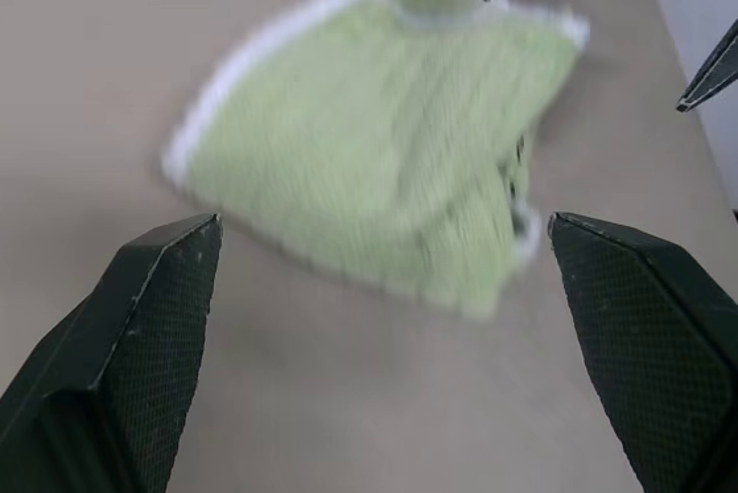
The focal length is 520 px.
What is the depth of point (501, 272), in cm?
18.3
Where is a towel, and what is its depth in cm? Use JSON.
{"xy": [395, 168], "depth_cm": 20.1}
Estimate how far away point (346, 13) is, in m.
0.251
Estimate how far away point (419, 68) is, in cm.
23.2
